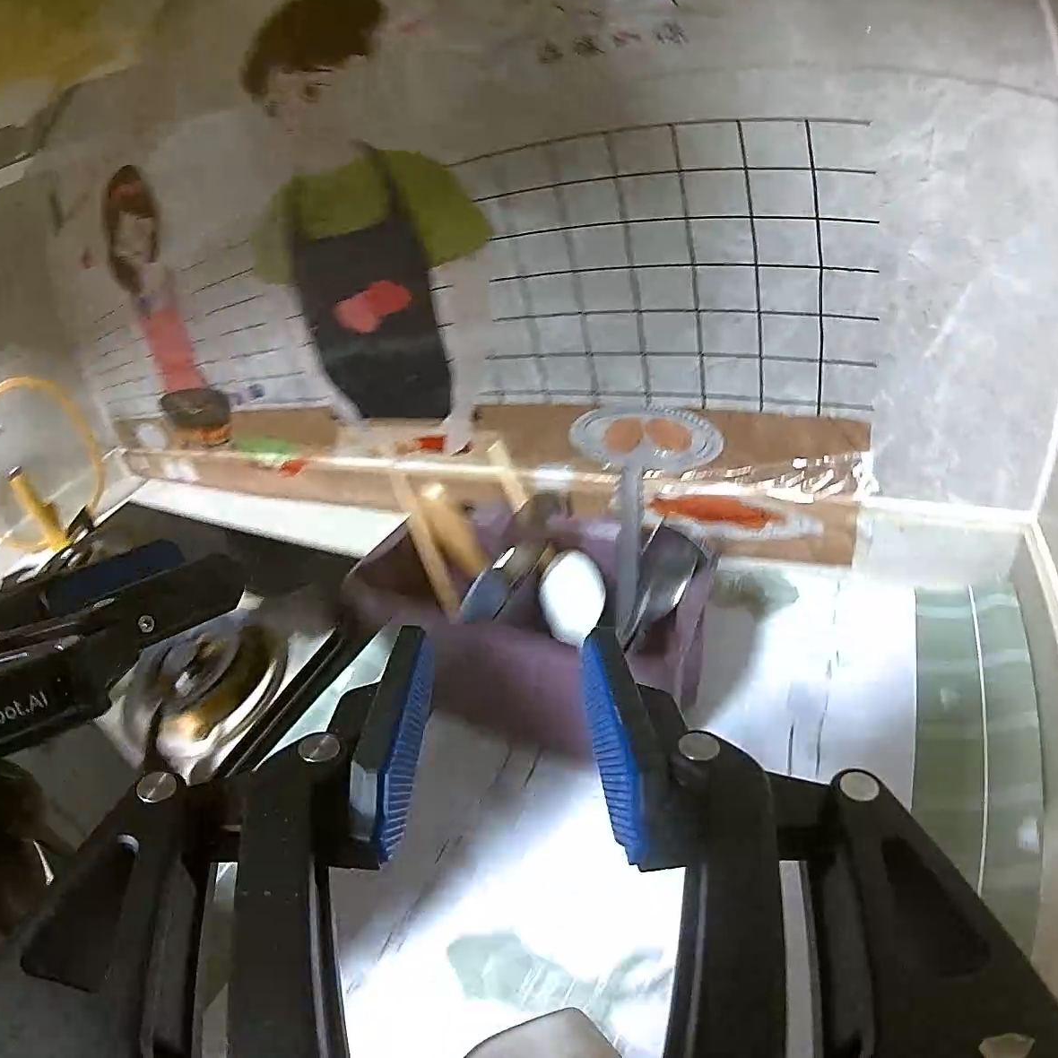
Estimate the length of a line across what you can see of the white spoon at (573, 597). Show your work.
Real size ≈ 3.6 cm
Edges: (540, 581), (602, 612)
Size in pixels = √((602 − 540)² + (612 − 581)²) = 69 px
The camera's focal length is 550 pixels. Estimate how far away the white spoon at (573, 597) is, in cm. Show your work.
Distance = focal length × real size / size in pixels = 550 × 3.6 / 69 = 28.7 cm
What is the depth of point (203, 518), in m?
0.666
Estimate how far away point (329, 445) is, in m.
0.572
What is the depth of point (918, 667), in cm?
26.5
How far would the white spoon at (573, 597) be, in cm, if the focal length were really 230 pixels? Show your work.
Distance = focal length × real size / size in pixels = 230 × 3.6 / 69 = 12.0 cm
